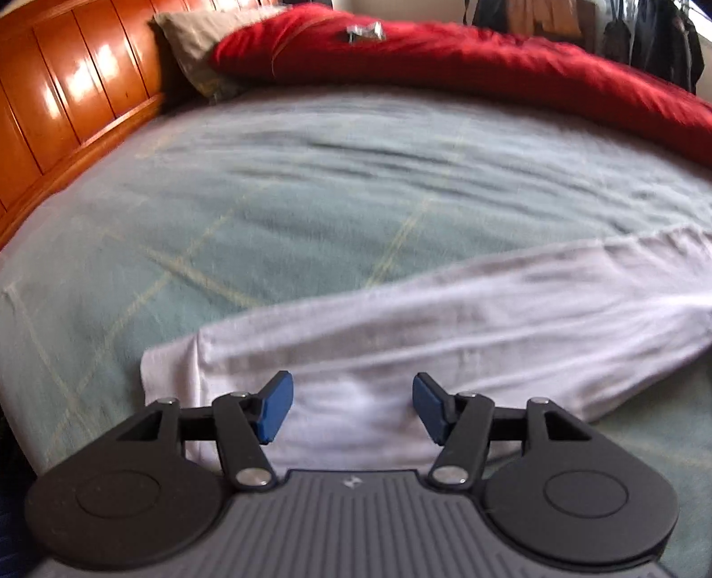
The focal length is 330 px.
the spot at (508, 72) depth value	47 cm.
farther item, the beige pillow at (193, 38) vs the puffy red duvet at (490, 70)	The beige pillow.
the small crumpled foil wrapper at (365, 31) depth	59 cm.
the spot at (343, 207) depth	28 cm.
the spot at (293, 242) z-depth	26 cm.
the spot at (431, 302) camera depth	20 cm.
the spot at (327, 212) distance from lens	28 cm.
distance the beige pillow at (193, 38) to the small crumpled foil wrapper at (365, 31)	50 cm.
